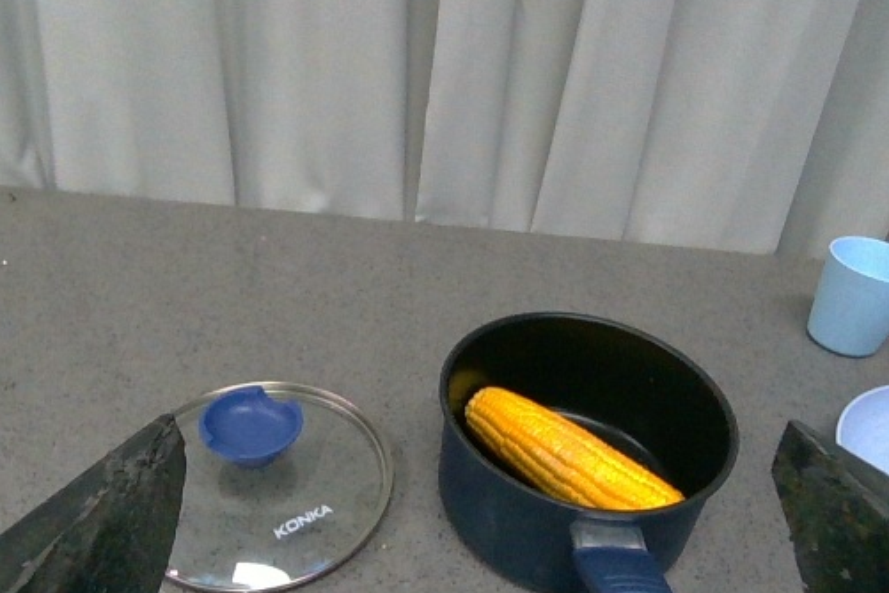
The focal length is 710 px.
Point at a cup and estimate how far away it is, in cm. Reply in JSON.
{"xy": [873, 281], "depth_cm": 55.6}
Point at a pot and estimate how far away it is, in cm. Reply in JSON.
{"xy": [600, 371], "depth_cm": 48.0}
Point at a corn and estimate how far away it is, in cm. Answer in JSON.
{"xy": [570, 464], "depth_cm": 38.8}
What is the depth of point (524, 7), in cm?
64.0
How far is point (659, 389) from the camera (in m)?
0.456
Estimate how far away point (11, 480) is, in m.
0.435
